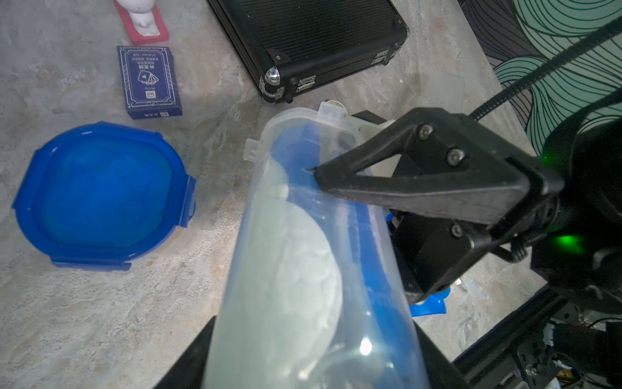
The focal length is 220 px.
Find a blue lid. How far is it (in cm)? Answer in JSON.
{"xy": [104, 199], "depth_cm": 13.6}
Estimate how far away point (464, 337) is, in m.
0.35
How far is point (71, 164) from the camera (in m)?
0.13
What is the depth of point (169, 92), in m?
0.28
